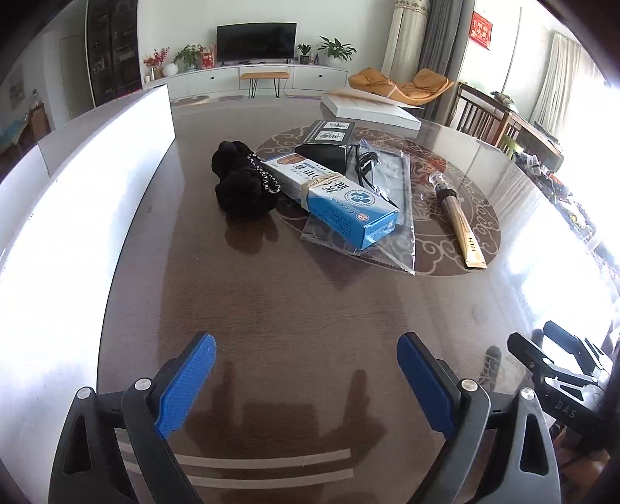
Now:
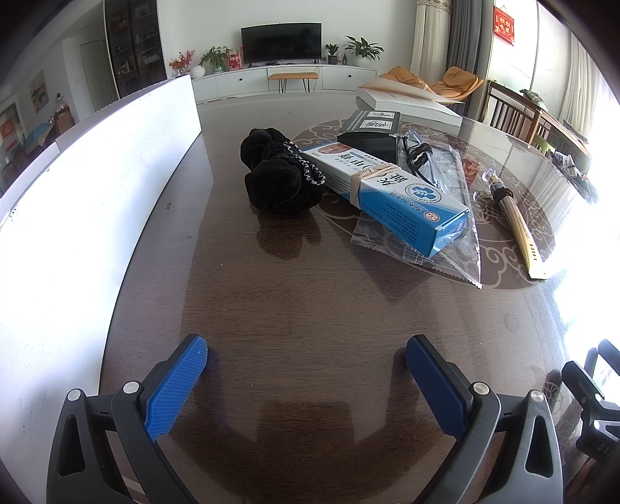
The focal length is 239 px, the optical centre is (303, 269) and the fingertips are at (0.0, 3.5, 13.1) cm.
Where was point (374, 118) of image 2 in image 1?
[329, 130]
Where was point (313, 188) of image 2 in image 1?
[270, 196]
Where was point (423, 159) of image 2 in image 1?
[369, 166]
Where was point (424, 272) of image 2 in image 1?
[363, 262]
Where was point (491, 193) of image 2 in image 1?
[436, 193]
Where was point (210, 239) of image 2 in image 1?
[185, 238]
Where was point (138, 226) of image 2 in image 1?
[124, 228]
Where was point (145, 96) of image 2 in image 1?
[130, 110]
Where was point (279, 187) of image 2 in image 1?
[242, 195]
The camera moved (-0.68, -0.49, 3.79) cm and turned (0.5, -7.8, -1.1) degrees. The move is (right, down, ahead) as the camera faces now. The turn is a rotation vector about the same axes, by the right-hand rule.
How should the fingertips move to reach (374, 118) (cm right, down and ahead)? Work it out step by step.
In image 1: (329, 130)
Lens distortion: too large to triangulate
Depth by eye ≈ 21.6 cm
Right of the camera ≈ 7.7 cm
Down from the camera ≈ -16.5 cm
From the fingertips = (right, down, depth) − fingertips = (7.7, -16.5, 21.6) − (0.0, 3.5, 13.1) = (7.7, -20.0, 8.5) cm
Would closing now pinch that exact spot? no
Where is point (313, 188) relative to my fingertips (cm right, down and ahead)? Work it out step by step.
In image 1: (270, 196)
Lens distortion: too large to triangulate
Depth by eye ≈ 15.1 cm
Right of the camera ≈ 0.7 cm
Down from the camera ≈ -5.3 cm
From the fingertips = (right, down, depth) − fingertips = (0.7, -5.3, 15.1) − (0.0, 3.5, 13.1) = (0.7, -8.8, 2.0) cm
Would closing now pinch that exact spot? no
